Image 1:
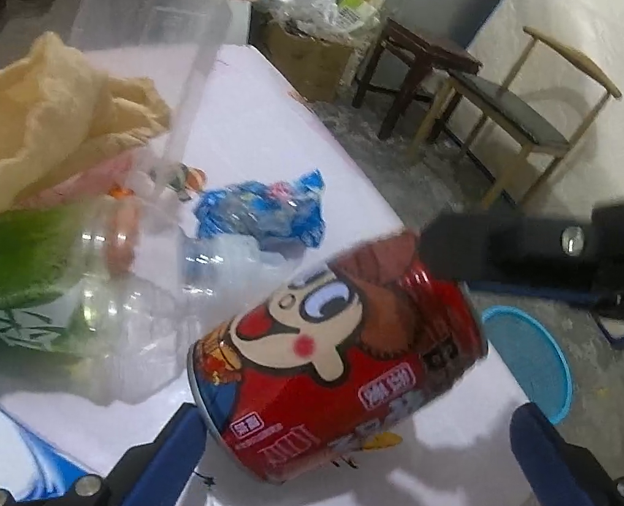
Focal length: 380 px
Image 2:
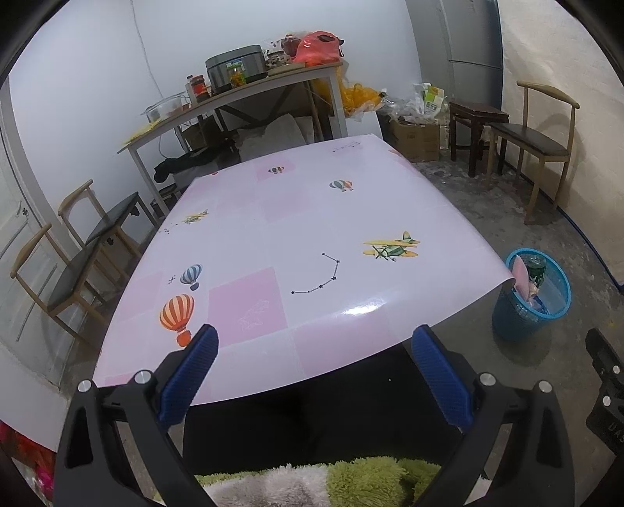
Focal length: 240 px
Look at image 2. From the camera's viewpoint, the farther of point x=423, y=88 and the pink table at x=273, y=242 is point x=423, y=88.
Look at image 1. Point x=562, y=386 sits 57.9 cm from the camera.
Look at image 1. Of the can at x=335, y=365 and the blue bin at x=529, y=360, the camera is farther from the blue bin.
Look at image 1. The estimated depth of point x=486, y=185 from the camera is 145.4 cm.
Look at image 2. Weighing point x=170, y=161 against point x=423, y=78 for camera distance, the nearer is point x=170, y=161.
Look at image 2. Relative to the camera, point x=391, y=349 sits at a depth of 21.0 cm.
